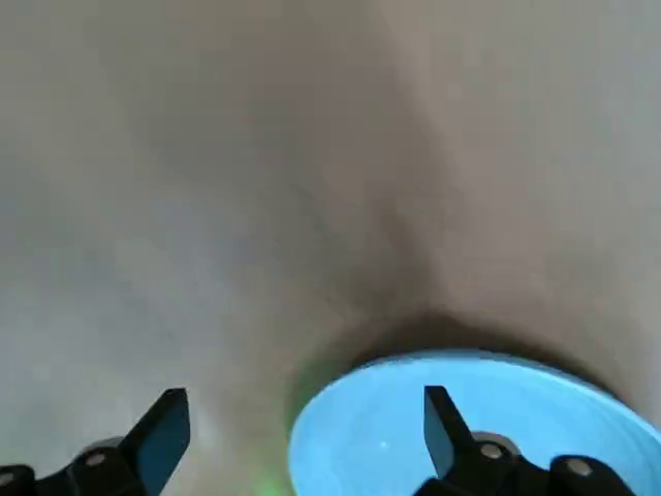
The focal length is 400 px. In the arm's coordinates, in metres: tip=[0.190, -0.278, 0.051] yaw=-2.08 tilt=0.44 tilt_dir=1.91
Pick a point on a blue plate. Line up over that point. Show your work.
Blue plate: at (356, 443)
Where the gripper would land: (344, 317)
Gap right in the picture ≈ 0.008 m
Gap up in the picture ≈ -0.082 m
Picture right, in the arm's axes = (cos(yaw), sin(yaw)) = (cos(-2.08), sin(-2.08)) = (-0.487, -0.873)
Picture up, in the arm's axes = (-sin(yaw), cos(yaw)) = (0.873, -0.487)
Move = gap right * picture right + gap up * picture up = 0.008 * (-0.487, -0.873) + (-0.082) * (0.873, -0.487) = (-0.075, 0.033) m
Goal = tip + move = (0.190, -0.278) + (-0.075, 0.033) = (0.115, -0.245) m
Distance to move = sqrt((-0.075)^2 + 0.033^2) = 0.082 m
Lined up already (within 0.02 m)? 0.082 >= 0.02, so no
